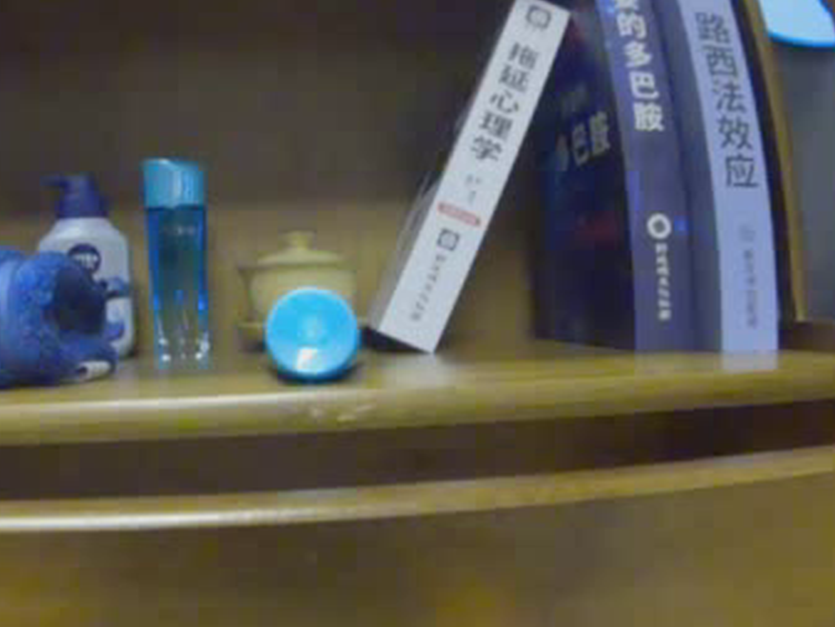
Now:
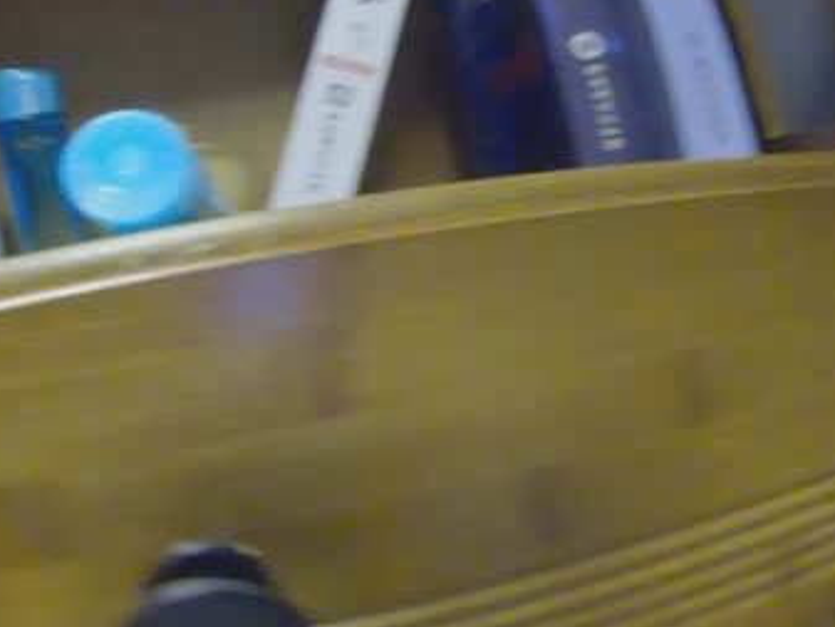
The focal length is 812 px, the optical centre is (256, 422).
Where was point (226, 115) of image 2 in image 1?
[340, 220]
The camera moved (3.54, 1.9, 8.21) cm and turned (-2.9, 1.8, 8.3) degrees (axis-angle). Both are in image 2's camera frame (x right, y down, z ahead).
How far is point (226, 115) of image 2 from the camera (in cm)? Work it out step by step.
In image 1: (340, 220)
Lens distortion: too large to triangulate
Depth ~ 49.2 cm
